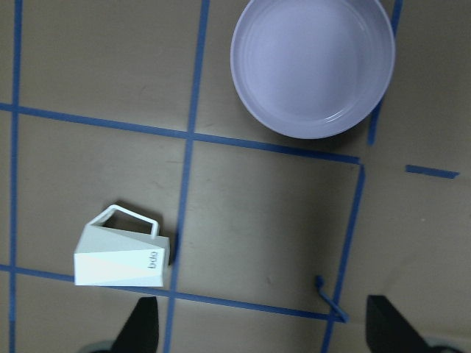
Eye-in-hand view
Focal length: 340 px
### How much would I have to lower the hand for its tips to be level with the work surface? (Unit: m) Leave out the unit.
0.317

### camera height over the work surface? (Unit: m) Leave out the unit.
0.463

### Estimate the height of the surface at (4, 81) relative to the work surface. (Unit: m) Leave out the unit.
0.000

